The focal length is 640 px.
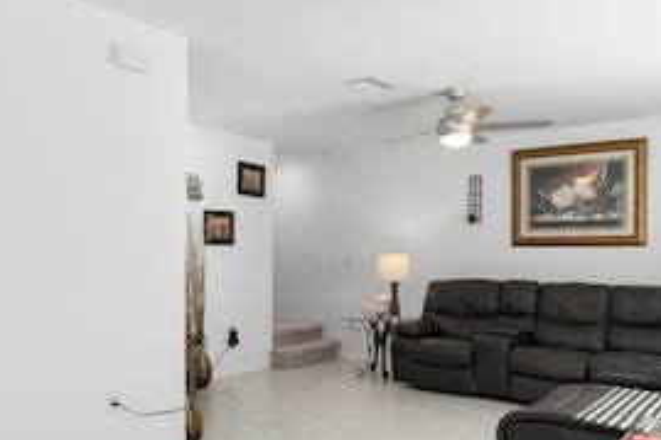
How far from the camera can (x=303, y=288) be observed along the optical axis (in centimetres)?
838

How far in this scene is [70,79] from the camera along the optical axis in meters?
3.22

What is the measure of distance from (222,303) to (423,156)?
9.17 ft

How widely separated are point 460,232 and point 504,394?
209 cm

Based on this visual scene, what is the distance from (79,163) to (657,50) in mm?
3429

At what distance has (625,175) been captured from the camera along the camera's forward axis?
20.1 ft

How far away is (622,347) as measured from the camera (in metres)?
5.51

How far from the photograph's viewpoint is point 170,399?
368 centimetres

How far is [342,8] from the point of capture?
3.38m

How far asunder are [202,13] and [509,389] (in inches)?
156

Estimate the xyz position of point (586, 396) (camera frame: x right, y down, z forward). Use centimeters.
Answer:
(137, 96, 339)

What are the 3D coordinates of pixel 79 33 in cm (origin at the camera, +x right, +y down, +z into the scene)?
(-127, -93, 327)

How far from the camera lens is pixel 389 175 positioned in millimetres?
7637

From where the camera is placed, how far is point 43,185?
307 cm

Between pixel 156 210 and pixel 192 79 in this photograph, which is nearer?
pixel 156 210

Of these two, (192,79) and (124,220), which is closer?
(124,220)

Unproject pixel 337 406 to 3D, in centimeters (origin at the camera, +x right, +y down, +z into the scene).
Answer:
(6, 158, 526)

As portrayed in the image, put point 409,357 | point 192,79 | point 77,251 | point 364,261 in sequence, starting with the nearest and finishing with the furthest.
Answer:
point 77,251
point 192,79
point 409,357
point 364,261

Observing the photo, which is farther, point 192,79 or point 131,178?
point 192,79

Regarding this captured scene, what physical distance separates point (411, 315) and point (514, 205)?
1.71 metres

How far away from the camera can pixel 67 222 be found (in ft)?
10.4

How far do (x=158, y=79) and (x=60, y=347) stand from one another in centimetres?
157

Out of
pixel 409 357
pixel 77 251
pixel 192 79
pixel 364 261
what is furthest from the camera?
pixel 364 261
